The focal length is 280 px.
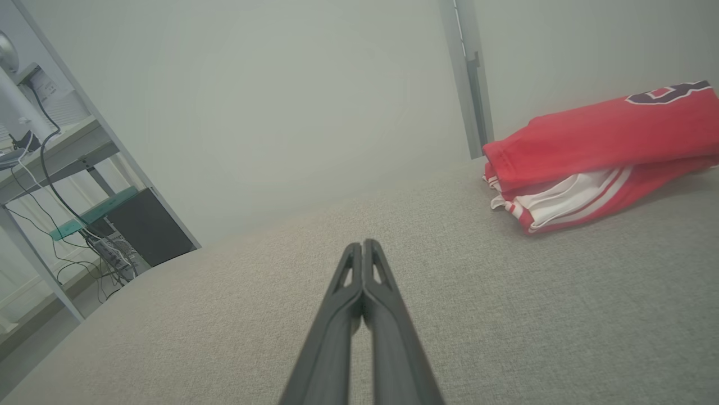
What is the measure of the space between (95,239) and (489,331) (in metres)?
1.580

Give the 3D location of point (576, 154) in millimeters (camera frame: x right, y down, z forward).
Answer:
(204, -67, 253)

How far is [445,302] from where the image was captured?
0.231 m

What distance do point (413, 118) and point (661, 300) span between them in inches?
24.50

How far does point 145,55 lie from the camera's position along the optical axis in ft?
2.212

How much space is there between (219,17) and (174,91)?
224 millimetres

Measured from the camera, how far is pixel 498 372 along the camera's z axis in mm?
176

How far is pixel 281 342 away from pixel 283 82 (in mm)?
641

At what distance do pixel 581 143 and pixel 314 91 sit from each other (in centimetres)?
60.1

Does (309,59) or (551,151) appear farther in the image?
(309,59)

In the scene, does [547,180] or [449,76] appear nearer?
[547,180]

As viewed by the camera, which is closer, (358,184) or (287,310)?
(287,310)

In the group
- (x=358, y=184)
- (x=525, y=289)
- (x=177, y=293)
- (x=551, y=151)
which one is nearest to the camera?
(x=525, y=289)

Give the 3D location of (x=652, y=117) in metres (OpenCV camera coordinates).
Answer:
(0.263, -0.097, 0.234)

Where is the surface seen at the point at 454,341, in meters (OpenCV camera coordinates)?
(0.070, 0.085, 0.203)

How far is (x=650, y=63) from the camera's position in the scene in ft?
1.896

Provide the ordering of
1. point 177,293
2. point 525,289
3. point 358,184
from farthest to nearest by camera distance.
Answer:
point 358,184 > point 177,293 > point 525,289

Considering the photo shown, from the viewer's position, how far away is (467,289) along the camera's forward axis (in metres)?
0.233

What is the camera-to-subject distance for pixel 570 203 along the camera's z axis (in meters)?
0.238

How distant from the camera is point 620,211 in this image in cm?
24.5

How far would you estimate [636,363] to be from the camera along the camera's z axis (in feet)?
0.495

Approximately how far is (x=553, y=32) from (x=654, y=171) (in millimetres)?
539

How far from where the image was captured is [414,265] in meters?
0.281
